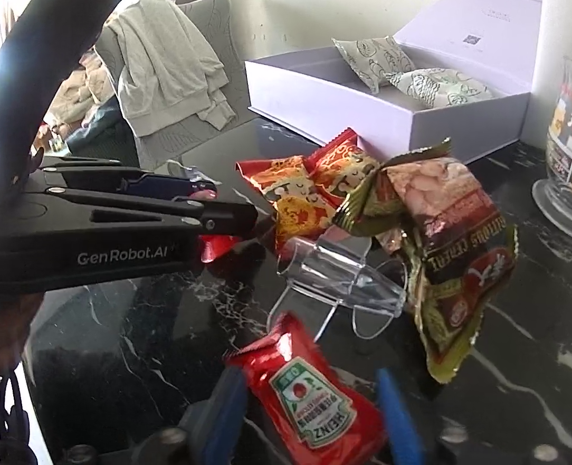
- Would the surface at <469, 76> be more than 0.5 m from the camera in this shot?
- no
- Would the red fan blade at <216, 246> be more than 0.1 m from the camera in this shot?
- yes
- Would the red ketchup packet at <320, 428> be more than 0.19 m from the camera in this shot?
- no
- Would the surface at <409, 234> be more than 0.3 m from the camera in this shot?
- no
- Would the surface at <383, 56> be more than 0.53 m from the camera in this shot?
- no
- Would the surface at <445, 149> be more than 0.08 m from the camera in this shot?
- yes
